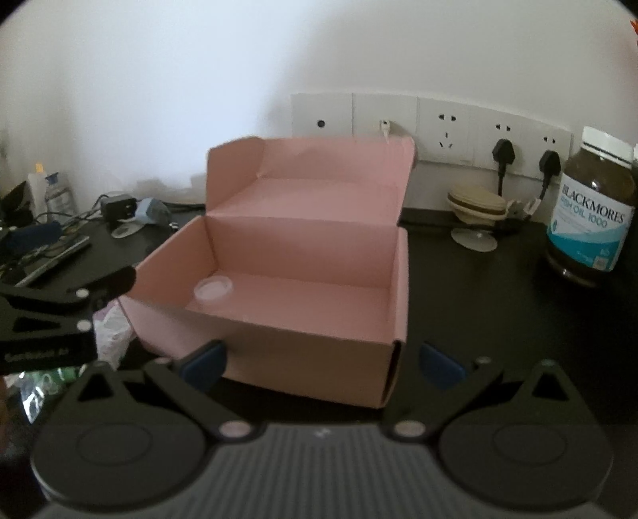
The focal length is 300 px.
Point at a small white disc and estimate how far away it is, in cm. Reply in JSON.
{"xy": [213, 288], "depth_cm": 22.7}
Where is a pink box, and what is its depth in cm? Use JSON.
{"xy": [299, 351], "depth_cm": 12.6}
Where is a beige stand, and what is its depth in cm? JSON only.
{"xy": [479, 203], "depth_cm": 31.4}
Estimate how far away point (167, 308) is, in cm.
13.6
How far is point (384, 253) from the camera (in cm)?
22.0
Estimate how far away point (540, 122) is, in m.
0.29
